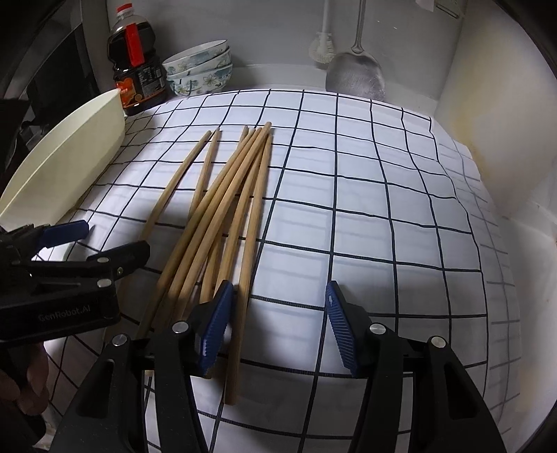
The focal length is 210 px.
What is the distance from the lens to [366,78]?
0.231 metres

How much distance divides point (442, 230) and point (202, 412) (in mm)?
221

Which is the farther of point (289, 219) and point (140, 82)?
point (140, 82)

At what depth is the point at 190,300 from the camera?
120mm

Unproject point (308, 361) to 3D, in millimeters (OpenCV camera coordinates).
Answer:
(16, 68, 104)

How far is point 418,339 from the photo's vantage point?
10.5 cm

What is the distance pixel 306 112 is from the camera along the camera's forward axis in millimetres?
238

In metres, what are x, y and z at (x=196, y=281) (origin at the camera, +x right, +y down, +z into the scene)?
(-0.053, 0.028, 0.126)

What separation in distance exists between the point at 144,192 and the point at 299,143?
0.544ft

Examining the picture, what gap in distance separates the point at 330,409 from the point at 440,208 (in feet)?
0.615

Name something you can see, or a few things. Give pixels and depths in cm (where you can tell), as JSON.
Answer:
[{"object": "dark sauce bottle", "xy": [136, 77]}, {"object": "pale wall", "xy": [498, 122]}, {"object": "hanging metal spatula", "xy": [355, 73], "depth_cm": 22.8}, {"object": "cream oval bin", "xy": [66, 157]}]

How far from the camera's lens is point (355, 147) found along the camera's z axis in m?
0.207

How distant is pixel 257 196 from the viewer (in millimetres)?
164

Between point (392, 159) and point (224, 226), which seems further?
point (392, 159)

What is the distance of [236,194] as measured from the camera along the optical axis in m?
0.168

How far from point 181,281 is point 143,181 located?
134mm

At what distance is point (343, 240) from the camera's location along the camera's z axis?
0.480 ft

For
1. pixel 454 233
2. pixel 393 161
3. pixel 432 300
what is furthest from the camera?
pixel 393 161
